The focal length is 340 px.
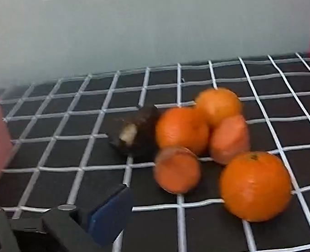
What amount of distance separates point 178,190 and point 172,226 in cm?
2.6

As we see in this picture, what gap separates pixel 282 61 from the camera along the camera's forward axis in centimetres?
39.7

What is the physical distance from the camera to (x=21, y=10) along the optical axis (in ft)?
1.437

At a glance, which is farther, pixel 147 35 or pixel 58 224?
pixel 147 35

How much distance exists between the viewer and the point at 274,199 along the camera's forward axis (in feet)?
0.585

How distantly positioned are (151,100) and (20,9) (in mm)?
248

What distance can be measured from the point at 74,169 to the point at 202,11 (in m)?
0.276

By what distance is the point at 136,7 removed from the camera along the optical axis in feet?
1.413

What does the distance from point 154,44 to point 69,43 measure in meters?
0.120

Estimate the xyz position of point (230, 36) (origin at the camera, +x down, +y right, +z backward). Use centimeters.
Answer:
(-12.1, 10.0, -44.2)

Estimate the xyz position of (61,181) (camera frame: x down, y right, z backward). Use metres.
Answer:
(0.042, -0.073, -0.255)

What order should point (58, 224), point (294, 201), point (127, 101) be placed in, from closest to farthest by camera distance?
point (58, 224) → point (294, 201) → point (127, 101)

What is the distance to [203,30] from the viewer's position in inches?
17.35

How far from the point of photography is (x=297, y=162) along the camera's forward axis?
23.2cm

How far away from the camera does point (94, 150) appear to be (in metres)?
0.287

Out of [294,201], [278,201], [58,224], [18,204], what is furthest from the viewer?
[18,204]

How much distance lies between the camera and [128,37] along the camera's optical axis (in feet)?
1.476

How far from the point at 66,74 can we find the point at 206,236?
356mm

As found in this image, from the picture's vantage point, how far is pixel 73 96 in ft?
1.268

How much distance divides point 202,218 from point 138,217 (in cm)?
4.1

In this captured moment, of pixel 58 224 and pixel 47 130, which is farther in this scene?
pixel 47 130

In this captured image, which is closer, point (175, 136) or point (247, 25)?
point (175, 136)

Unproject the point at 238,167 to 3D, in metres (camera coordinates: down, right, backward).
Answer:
(0.024, 0.047, -0.189)
